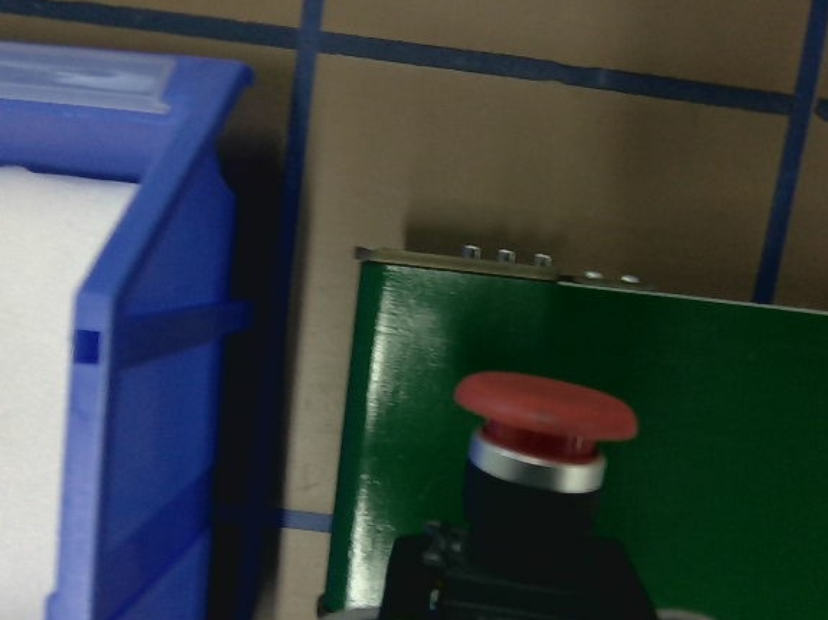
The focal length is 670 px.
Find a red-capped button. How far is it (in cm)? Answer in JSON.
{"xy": [543, 417], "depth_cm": 14.5}
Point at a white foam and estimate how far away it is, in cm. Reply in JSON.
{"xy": [59, 219], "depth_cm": 30.0}
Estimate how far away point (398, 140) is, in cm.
32.6
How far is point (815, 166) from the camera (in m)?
0.326
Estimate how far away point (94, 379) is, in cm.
19.9
